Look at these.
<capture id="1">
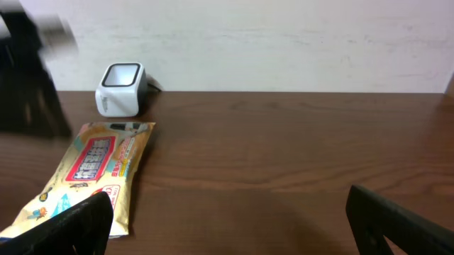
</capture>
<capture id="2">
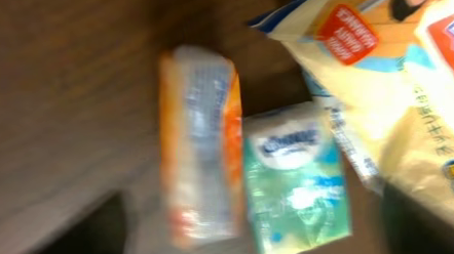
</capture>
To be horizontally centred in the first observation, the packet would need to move right.
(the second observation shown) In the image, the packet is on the right.
